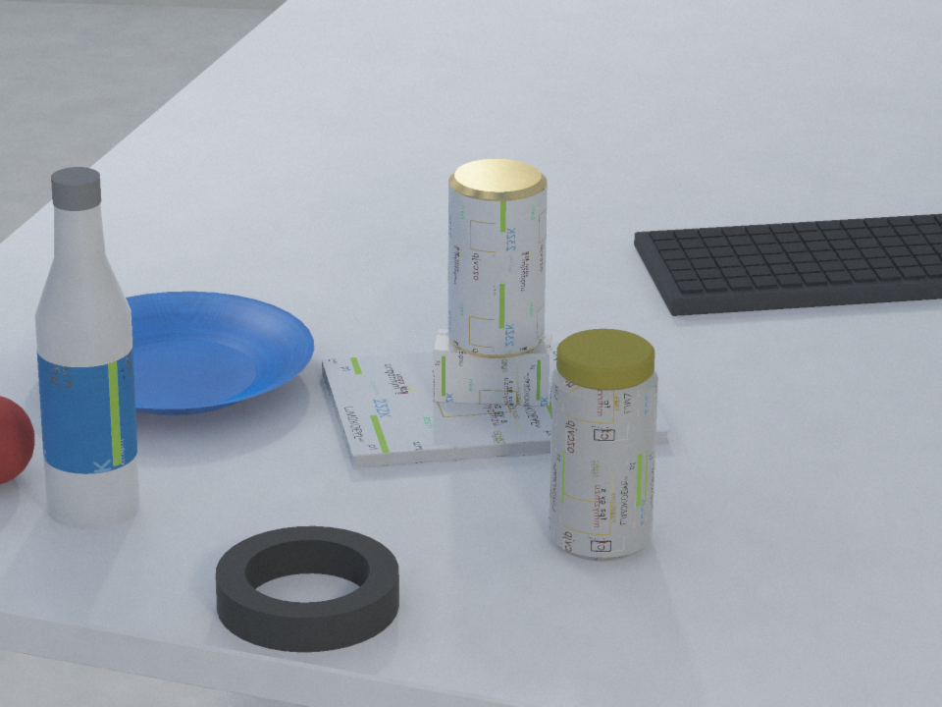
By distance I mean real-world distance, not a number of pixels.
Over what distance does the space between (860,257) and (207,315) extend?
497 millimetres

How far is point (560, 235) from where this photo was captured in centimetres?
233.6

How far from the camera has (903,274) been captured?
223.2 cm

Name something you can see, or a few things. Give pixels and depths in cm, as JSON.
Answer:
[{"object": "plate", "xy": [211, 350], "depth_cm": 213.5}]

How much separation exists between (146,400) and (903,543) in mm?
534

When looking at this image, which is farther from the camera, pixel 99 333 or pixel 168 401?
pixel 168 401

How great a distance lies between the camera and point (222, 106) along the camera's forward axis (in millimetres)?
2583

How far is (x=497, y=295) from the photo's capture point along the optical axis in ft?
6.540

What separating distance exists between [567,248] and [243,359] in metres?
0.316

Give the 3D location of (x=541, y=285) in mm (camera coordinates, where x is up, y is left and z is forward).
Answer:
(46, -47, 2011)

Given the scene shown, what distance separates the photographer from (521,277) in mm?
1992

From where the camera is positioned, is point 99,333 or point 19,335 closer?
point 99,333

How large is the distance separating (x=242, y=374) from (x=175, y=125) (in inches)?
19.64

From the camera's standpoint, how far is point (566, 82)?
2.642 meters

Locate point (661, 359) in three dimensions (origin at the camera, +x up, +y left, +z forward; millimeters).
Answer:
(-5, -137, 2135)

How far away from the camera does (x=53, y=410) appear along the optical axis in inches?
73.82

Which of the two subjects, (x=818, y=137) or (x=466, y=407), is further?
(x=818, y=137)

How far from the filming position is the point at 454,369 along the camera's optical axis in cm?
203.5
